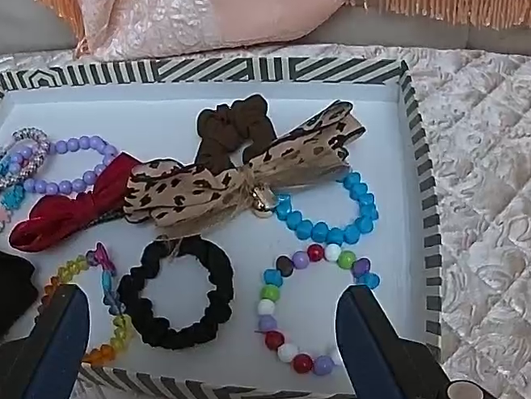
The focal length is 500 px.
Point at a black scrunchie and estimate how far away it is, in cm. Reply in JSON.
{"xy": [153, 330], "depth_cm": 24.6}
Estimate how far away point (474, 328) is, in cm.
22.0
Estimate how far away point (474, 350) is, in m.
0.212
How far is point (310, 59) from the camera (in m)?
0.336
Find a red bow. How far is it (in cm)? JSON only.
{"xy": [59, 217], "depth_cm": 29.0}
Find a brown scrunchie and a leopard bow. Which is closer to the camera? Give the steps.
Brown scrunchie: pixel (225, 125), depth ≈ 33.4 cm
Leopard bow: pixel (184, 199), depth ≈ 27.7 cm
Depths: 27.7 < 33.4
Answer: leopard bow
